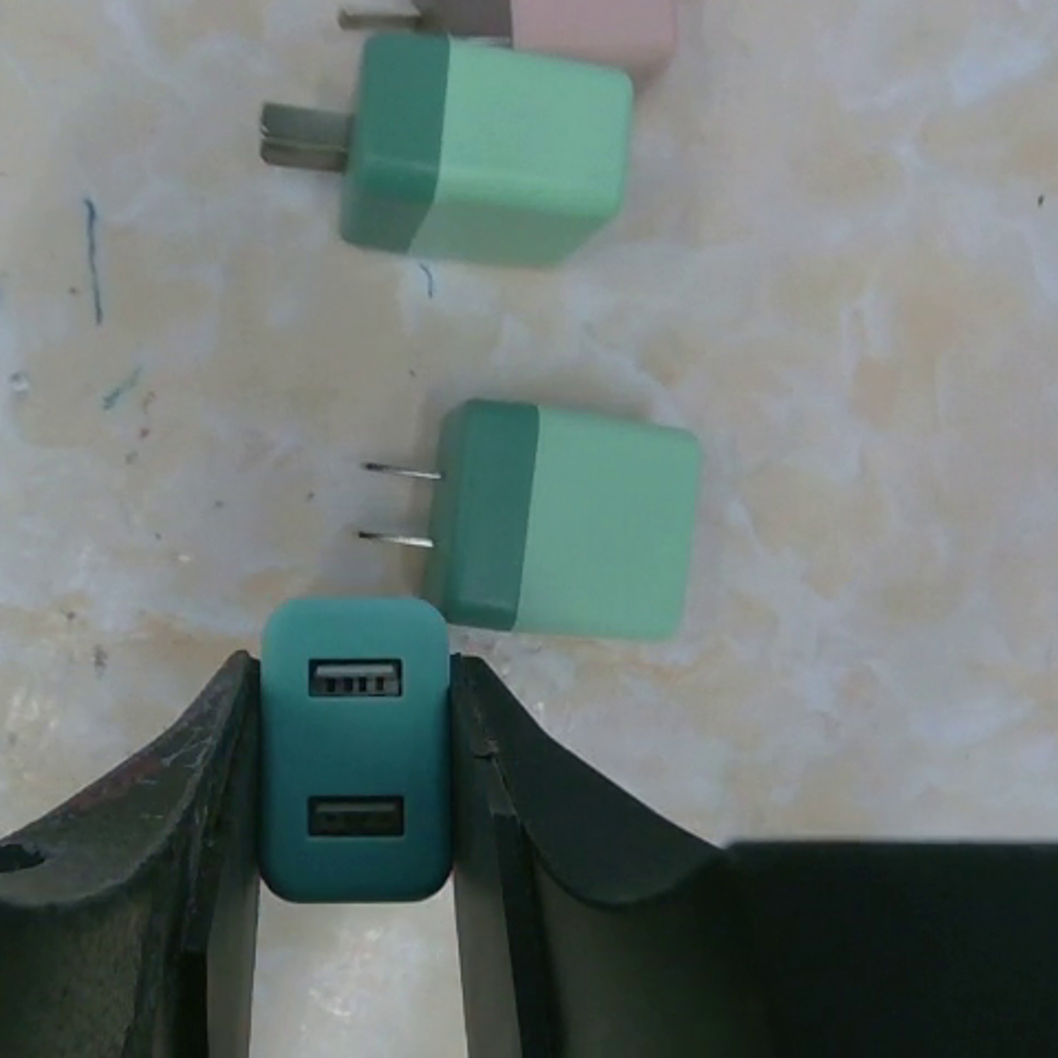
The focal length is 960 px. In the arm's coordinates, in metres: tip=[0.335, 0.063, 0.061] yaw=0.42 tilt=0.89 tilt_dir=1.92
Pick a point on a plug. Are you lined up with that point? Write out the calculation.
Plug: pixel (461, 192)
Spot straight below the gripper: (369, 666)
Error right in the picture: about 0.014 m
Error up in the picture: about 0.076 m
Picture right, in the arm's axes = (cos(yaw), sin(yaw)) = (cos(0.42), sin(0.42)) = (0.913, 0.408)
Picture up, in the arm's axes = (-sin(yaw), cos(yaw)) = (-0.408, 0.913)
Move = error right * picture right + error up * picture up = 0.014 * (0.913, 0.408) + 0.076 * (-0.408, 0.913) = (-0.018, 0.075) m
Target = tip + move = (0.335, 0.063) + (-0.018, 0.075) = (0.317, 0.138) m
Length of the move = sqrt((-0.018)^2 + 0.075^2) = 0.077 m
Lined up (within 0.02 m)? 0.077 >= 0.02, so no
